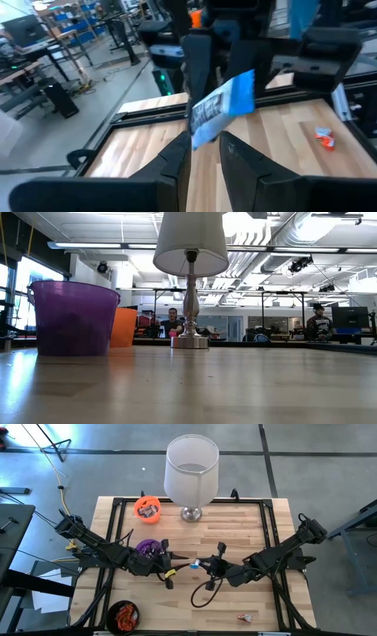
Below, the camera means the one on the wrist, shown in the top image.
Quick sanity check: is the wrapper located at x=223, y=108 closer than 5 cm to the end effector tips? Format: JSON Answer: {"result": true}
